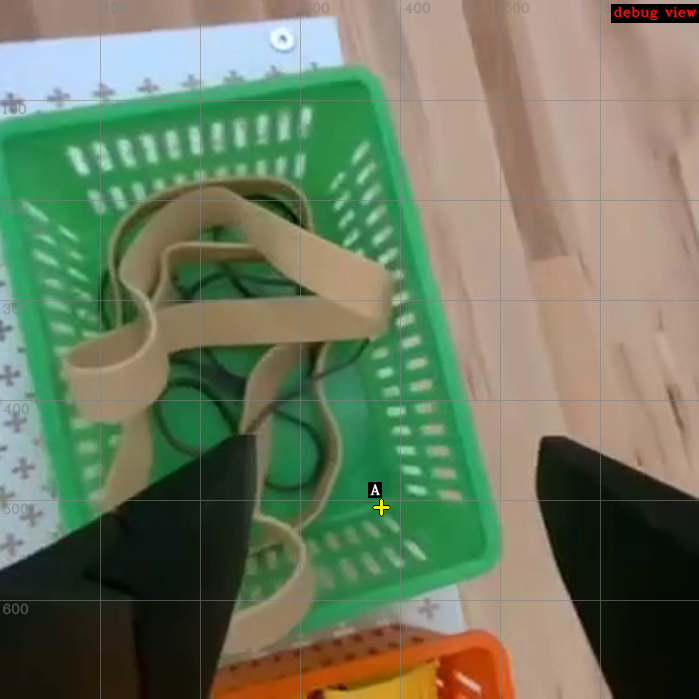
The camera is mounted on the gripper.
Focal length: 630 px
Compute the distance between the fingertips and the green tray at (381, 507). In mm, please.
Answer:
125 mm
